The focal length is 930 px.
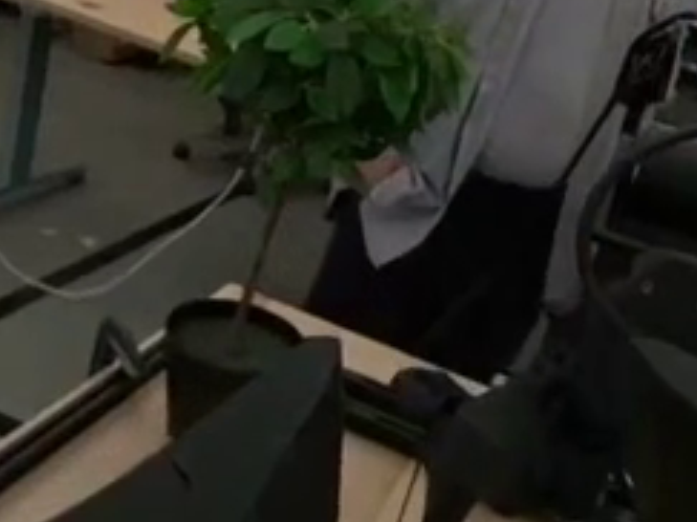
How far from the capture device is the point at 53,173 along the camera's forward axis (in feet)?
10.264

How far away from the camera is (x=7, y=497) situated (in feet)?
2.255

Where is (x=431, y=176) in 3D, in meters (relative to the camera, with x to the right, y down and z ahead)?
(0.107, -0.108, 1.168)

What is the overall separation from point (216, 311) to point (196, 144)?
308.0 centimetres

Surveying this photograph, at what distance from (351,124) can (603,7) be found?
0.629 m

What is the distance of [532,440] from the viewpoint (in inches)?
16.22

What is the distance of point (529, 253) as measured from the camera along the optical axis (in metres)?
1.236

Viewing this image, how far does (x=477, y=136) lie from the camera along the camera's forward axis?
1.169 m

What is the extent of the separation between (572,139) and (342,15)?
62.2 centimetres

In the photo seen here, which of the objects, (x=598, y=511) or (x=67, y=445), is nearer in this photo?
(x=598, y=511)

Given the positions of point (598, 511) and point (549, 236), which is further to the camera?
point (549, 236)

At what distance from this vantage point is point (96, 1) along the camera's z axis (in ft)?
8.102

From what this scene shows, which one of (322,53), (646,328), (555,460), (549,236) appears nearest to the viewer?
(646,328)

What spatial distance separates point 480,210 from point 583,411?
818mm

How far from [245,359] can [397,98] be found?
0.264m

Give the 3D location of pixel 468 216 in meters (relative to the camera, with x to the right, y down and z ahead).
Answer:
(0.161, -0.059, 1.218)

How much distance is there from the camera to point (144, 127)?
3859 mm

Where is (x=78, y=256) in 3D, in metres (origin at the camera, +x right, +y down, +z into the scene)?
(-0.776, -0.015, 2.751)

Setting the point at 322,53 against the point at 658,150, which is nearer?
the point at 658,150

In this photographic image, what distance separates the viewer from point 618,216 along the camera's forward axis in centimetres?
43.1

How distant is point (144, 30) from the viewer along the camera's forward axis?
2.337 meters

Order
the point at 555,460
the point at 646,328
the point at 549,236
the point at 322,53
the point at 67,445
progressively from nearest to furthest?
the point at 646,328, the point at 555,460, the point at 322,53, the point at 67,445, the point at 549,236

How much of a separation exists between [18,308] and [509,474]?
220.2cm
